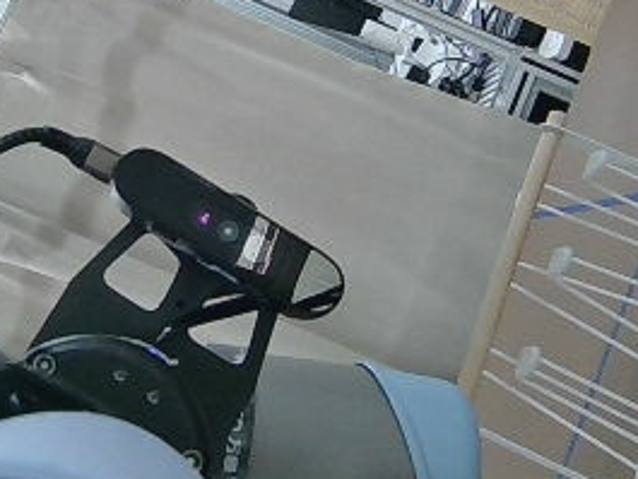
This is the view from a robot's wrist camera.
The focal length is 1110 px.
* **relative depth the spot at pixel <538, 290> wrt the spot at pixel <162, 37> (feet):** -2.3
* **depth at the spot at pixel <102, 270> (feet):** 1.3
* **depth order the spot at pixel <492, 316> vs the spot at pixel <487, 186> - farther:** spot at pixel <487, 186>
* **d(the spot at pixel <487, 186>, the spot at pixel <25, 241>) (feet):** 2.7
